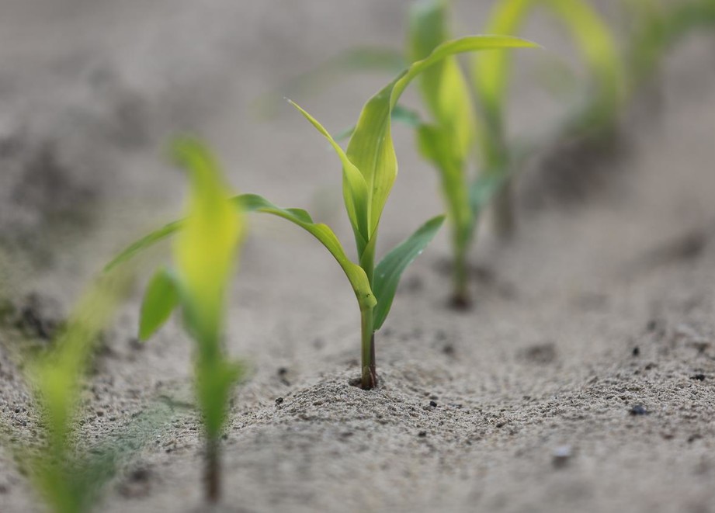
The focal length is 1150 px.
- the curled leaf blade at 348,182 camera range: 38.5 cm
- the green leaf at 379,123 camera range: 39.4 cm
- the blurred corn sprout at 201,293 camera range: 32.8 cm
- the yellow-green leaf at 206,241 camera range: 32.5 cm
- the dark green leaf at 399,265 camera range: 40.8 cm
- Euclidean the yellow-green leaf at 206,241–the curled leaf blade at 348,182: 7.5 cm
